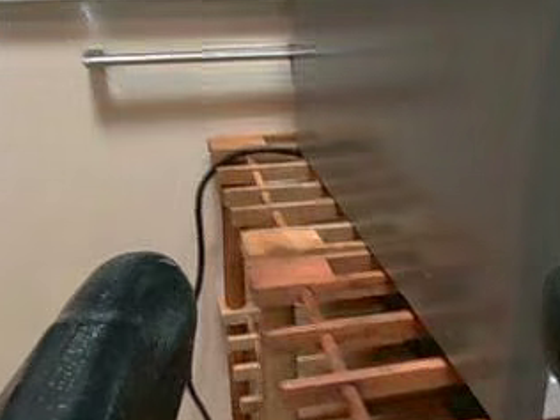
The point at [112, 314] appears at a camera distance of 0.078 m.
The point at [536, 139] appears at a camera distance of 0.256 m.
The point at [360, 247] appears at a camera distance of 0.483 m.
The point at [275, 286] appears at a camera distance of 0.442 m.
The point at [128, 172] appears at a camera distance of 0.683 m.
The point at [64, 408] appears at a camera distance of 0.064 m.
